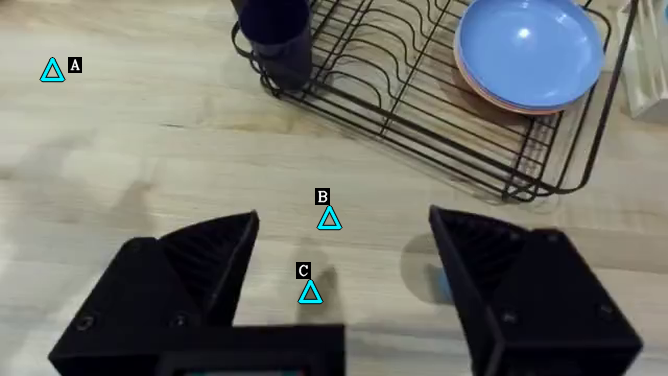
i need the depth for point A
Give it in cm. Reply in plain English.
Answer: Seen from the camera, point A lies at a depth of 51.6 cm.
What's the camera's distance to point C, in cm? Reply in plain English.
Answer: From where the picture was taken, point C is about 41.8 cm away.
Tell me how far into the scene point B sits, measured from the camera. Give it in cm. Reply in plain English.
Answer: Point B is at a depth of 44.7 cm.
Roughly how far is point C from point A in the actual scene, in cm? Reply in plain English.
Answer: The distance from point C to point A is 45.9 cm.
